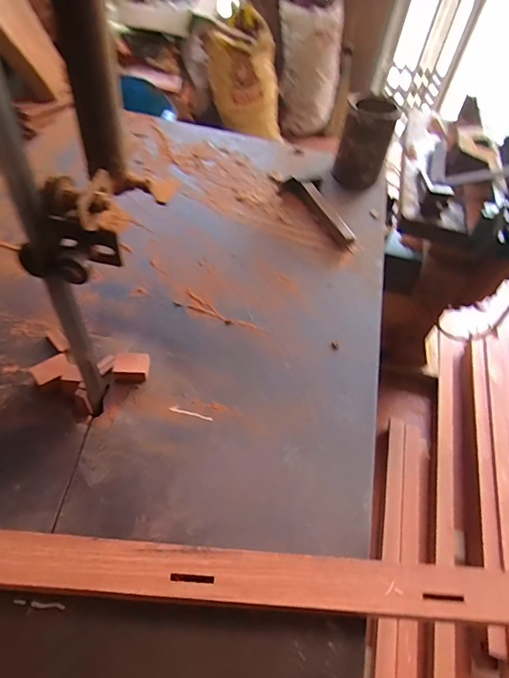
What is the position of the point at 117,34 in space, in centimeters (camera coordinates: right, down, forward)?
(-68.1, -150.8, 216.4)

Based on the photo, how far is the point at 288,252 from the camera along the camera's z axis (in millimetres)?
893

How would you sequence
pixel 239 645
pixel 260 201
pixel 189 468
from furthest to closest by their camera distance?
pixel 260 201 → pixel 189 468 → pixel 239 645

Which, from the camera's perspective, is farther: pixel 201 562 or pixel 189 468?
pixel 189 468

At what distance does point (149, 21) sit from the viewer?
7.390 ft

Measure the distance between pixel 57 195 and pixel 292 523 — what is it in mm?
497

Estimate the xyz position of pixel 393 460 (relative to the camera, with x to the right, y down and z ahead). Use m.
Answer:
(0.471, 0.413, 1.484)

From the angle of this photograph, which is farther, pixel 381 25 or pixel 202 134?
pixel 381 25

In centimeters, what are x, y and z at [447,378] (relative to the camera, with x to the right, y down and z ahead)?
(73.5, 14.9, 166.2)

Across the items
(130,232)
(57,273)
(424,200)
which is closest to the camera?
(57,273)

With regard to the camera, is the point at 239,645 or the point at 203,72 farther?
the point at 203,72

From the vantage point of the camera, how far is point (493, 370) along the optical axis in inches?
64.66

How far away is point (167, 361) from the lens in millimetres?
701

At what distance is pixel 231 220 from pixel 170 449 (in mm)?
522

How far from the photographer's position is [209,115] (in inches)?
93.77

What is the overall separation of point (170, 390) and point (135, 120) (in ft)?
2.78

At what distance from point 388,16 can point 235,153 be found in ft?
5.16

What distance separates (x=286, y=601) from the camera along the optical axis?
475 mm

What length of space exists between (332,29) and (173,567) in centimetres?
249.7

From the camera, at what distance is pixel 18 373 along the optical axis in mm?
670

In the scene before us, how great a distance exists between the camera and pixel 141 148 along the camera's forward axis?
104.6 centimetres

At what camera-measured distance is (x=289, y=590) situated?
0.48m

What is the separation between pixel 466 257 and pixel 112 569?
116.9cm
